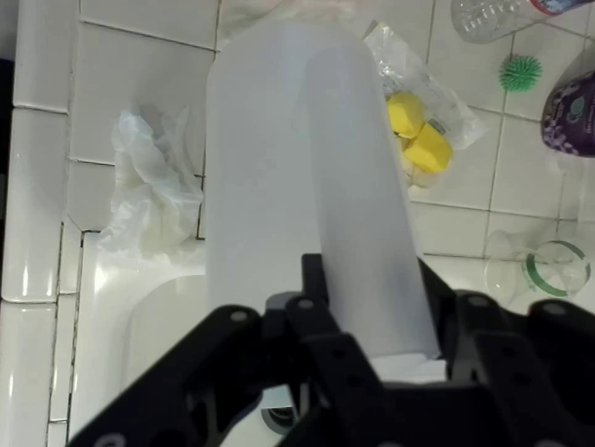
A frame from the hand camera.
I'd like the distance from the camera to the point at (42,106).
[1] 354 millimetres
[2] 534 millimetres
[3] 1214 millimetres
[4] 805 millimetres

1

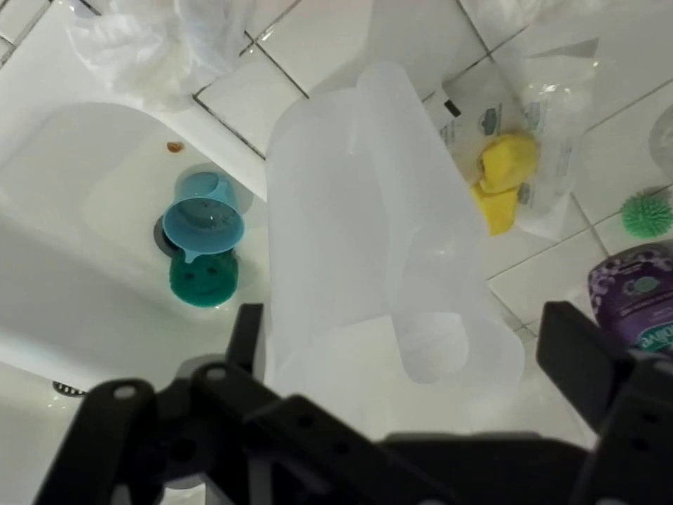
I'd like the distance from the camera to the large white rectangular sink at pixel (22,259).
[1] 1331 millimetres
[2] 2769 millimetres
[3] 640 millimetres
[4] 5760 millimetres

3

